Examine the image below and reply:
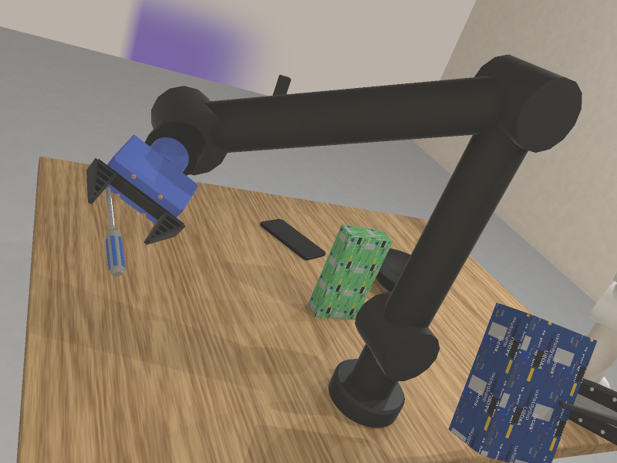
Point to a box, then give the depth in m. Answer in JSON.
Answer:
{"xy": [520, 387], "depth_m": 0.616}

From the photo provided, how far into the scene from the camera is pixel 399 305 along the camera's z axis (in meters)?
0.736

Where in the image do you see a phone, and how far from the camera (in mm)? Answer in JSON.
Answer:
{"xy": [293, 239], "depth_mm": 1219}

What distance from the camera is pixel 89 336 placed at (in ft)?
2.475

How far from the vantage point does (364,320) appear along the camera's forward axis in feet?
2.563

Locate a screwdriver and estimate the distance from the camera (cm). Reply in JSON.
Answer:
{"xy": [114, 242], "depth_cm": 51.0}

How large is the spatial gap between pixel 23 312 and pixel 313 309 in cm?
126.7

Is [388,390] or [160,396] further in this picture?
[388,390]

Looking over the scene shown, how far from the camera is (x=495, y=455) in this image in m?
0.615

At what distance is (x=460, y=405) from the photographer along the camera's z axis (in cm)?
66.4

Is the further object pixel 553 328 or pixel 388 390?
pixel 388 390

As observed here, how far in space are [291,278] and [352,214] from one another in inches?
18.44

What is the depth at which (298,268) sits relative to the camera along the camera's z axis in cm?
112.9

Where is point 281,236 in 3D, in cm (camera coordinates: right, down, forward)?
(-6.0, 1.1, 121.3)

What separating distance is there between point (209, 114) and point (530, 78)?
371 millimetres

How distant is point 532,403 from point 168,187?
47.8 centimetres

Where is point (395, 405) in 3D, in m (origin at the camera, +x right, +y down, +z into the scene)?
(0.127, 0.255, 0.795)

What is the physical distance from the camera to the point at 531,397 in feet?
2.043

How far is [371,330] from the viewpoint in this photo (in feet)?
2.505

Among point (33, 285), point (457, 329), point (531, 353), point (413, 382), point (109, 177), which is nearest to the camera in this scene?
point (109, 177)
